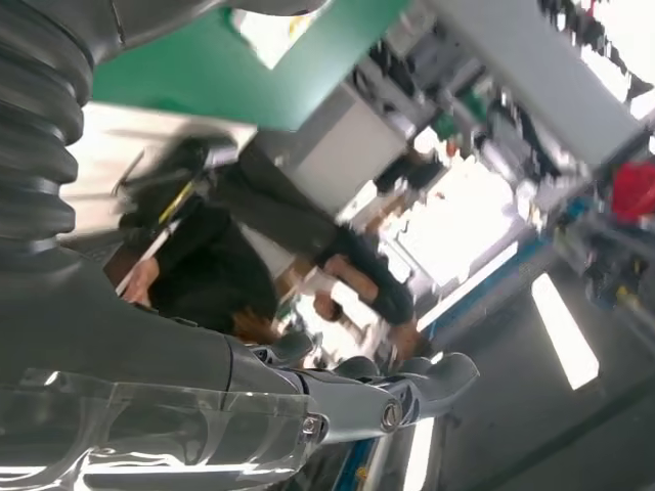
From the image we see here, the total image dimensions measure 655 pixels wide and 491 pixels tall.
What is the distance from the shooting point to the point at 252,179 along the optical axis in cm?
227.0

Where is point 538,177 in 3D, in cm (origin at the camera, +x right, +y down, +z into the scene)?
(84.1, -27.1, 169.1)

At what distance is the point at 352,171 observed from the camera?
8.076 feet

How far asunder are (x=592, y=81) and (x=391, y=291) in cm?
128.5

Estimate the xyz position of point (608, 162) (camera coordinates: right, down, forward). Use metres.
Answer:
(0.911, -0.271, 1.356)

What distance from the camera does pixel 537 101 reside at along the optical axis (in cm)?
140.3

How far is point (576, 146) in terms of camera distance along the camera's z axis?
54.34 inches

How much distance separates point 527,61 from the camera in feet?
4.578

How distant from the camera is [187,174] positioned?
610 millimetres

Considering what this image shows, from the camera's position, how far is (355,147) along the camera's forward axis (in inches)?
95.24

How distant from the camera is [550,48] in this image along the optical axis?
1.368m

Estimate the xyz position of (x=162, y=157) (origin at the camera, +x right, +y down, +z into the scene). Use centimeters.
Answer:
(-22.9, -12.4, 63.6)

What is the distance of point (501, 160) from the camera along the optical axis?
1713 mm
